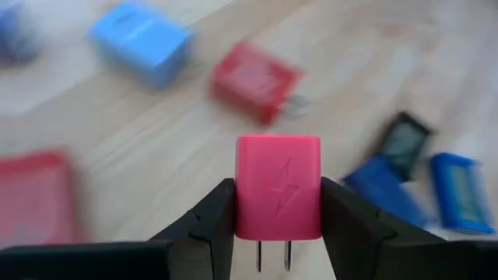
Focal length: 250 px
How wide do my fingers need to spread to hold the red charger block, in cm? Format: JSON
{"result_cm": 3.0}
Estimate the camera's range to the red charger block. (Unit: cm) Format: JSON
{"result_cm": 9.0}
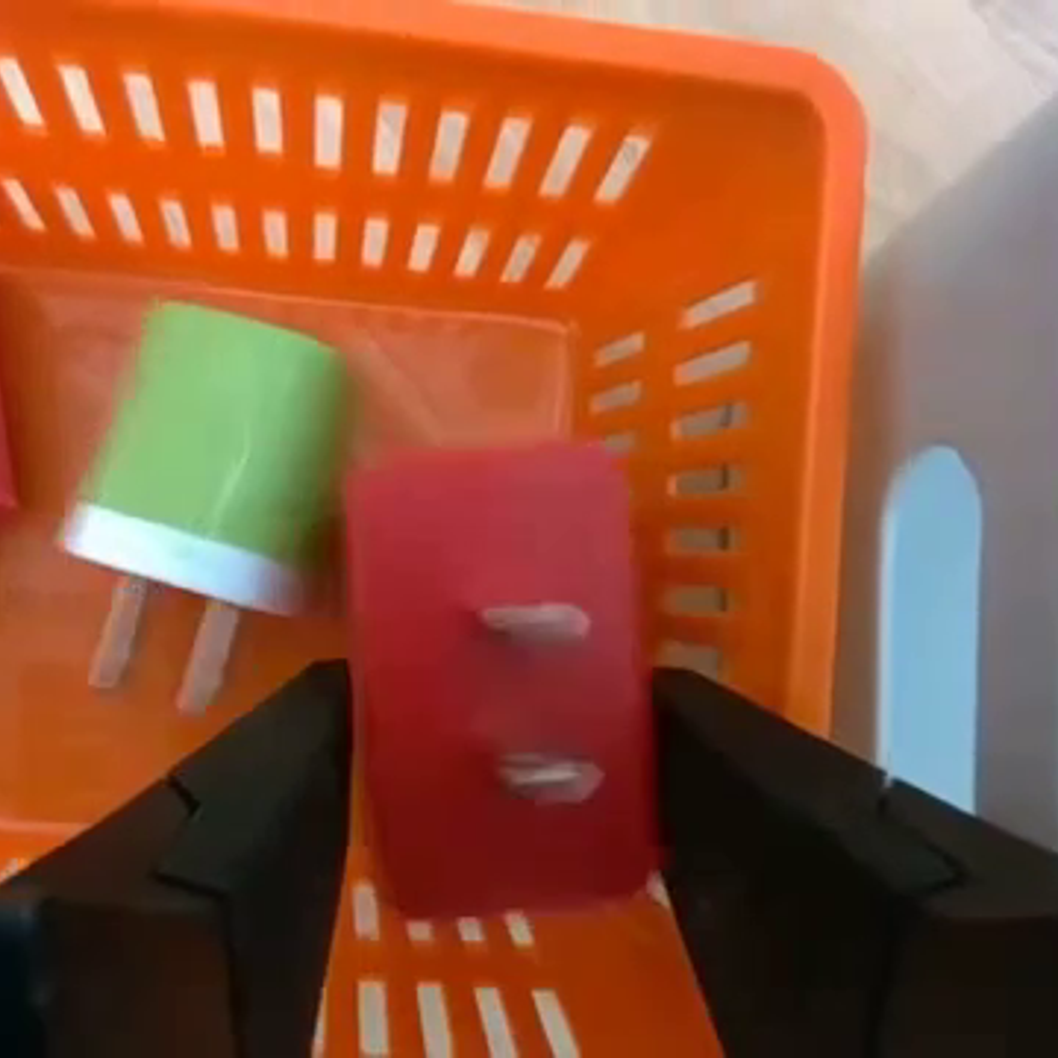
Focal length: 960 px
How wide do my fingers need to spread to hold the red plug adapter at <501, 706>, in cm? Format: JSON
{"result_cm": 2.8}
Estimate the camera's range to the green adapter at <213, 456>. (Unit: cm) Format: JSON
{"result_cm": 11.4}
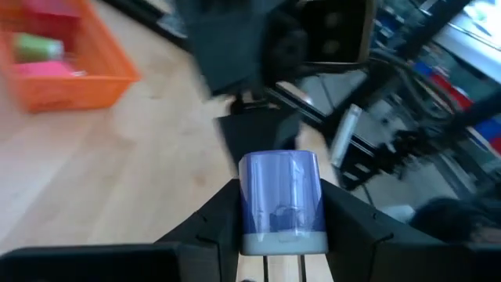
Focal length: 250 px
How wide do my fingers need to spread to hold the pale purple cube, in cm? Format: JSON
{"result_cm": 2.7}
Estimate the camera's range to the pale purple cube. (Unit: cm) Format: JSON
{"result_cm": 8.2}
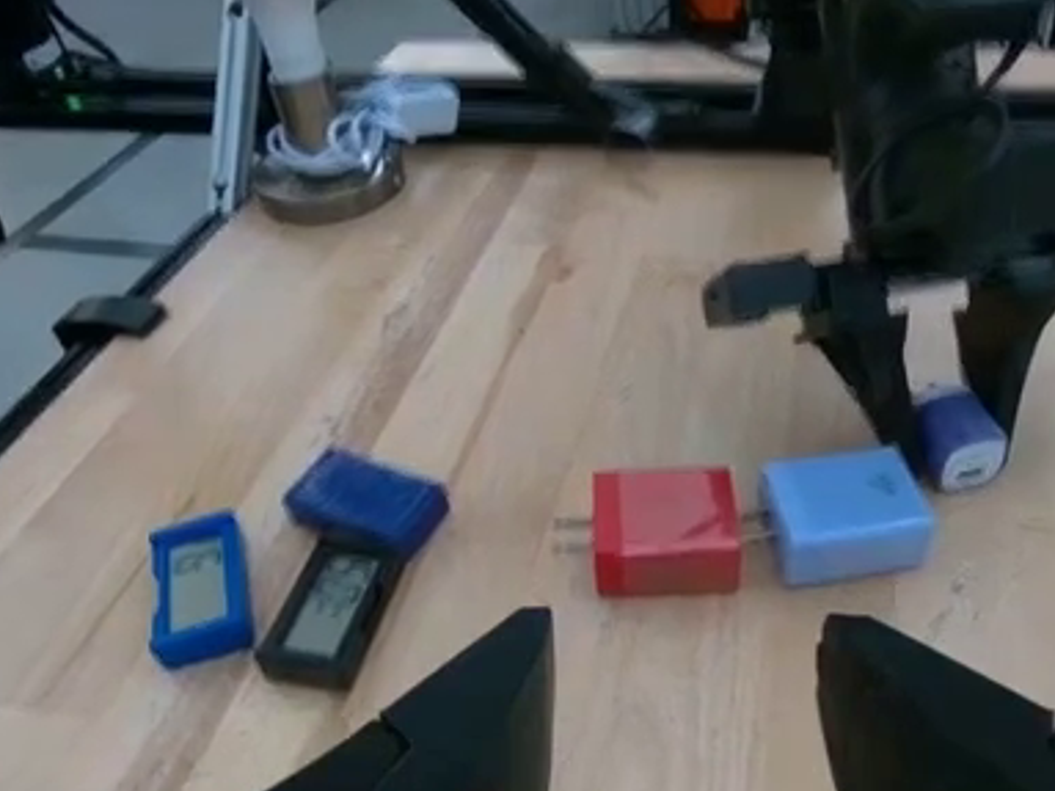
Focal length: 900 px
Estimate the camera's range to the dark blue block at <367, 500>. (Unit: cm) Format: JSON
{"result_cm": 36.9}
